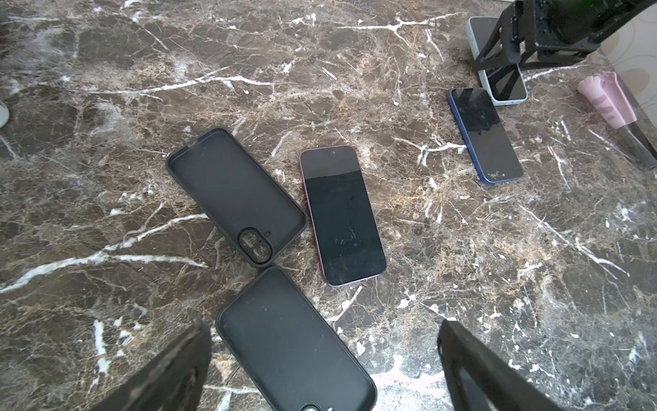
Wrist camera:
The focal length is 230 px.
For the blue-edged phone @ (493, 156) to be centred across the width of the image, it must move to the left.
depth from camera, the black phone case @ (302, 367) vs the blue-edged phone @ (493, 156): closer
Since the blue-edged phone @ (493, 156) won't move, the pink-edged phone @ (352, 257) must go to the right in the image to meet it.
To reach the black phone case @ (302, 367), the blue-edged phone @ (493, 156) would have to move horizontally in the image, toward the left.
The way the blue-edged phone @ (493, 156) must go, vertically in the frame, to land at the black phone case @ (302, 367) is down.
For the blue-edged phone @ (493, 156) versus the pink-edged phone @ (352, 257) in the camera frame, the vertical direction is up.
